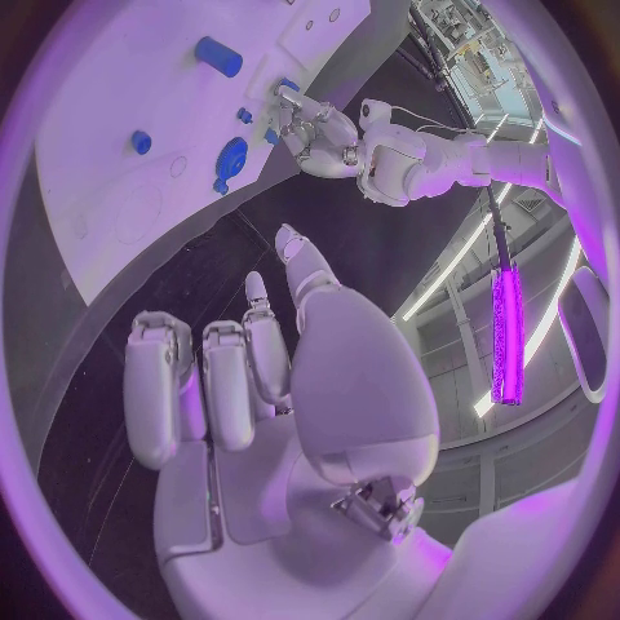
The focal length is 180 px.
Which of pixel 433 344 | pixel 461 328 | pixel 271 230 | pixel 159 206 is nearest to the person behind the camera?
pixel 159 206

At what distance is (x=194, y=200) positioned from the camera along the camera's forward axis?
215mm

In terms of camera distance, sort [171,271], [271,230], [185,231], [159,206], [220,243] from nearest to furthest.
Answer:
[159,206] → [185,231] → [171,271] → [220,243] → [271,230]

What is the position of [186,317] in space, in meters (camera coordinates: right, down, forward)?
(-0.501, 0.025, 0.637)

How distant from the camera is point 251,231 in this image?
0.83 metres

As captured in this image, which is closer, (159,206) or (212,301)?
(159,206)

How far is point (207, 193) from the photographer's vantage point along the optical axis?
233 mm

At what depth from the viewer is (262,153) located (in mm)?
304

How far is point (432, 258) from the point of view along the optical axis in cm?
110.8

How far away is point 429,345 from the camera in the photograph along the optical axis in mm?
2246

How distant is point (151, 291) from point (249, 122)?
63.2cm

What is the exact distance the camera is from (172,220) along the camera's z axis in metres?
0.19

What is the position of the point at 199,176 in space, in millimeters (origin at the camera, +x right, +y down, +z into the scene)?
(-146, -148, 188)

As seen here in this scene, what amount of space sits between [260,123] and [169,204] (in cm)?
17.5

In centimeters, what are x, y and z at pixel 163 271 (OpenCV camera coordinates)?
(-55.0, -11.8, 53.9)

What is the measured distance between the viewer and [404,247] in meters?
1.09

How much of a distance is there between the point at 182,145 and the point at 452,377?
3088mm

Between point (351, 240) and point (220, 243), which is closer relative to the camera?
point (220, 243)

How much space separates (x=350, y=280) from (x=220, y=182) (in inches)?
41.92

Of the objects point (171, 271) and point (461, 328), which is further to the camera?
point (461, 328)

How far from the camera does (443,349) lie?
6.956ft

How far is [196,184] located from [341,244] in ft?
3.29

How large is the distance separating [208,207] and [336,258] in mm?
951
